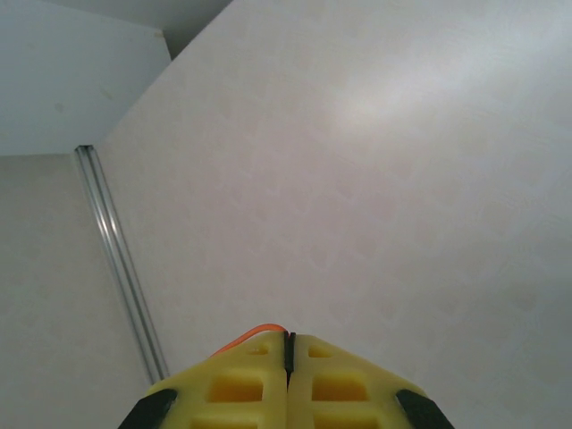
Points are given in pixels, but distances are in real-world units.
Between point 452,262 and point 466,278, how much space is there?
0.02 meters

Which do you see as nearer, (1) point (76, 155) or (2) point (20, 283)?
(2) point (20, 283)

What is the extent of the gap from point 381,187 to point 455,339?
168 mm

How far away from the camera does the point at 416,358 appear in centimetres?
37.9

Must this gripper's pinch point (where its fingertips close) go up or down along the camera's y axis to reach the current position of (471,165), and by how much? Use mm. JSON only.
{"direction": "up", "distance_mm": 80}

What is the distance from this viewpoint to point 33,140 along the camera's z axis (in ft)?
2.67

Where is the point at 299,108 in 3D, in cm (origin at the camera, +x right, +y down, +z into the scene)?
(1.5, -12.0, 38.9)

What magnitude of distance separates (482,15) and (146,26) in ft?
3.18

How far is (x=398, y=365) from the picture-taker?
0.39 m

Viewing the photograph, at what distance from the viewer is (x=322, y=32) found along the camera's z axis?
13.89 inches

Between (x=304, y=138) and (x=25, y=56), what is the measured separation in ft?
2.54

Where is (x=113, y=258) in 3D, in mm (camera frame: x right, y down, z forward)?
(-341, 82, 696)

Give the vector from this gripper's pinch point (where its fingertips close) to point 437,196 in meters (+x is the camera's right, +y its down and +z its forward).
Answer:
(0.140, -0.055, 0.232)

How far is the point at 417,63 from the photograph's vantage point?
0.31 metres

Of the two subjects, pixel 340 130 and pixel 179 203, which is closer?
pixel 340 130

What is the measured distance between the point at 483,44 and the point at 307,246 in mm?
264

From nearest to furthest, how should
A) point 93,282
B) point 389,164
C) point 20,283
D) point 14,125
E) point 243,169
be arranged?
point 389,164
point 243,169
point 20,283
point 93,282
point 14,125

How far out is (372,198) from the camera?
0.36 metres

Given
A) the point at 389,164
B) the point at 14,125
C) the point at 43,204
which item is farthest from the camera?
the point at 14,125

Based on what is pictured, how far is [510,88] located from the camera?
0.895ft

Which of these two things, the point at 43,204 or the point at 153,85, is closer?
the point at 153,85

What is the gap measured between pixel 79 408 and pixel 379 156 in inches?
26.82

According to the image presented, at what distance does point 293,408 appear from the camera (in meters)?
0.06

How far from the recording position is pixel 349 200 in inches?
15.00

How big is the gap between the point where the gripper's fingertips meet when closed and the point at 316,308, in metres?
0.36

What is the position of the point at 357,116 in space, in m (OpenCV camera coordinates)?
(0.071, -0.101, 0.353)

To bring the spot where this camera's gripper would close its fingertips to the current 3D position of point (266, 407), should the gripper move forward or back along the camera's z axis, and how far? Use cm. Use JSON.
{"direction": "back", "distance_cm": 3.3}
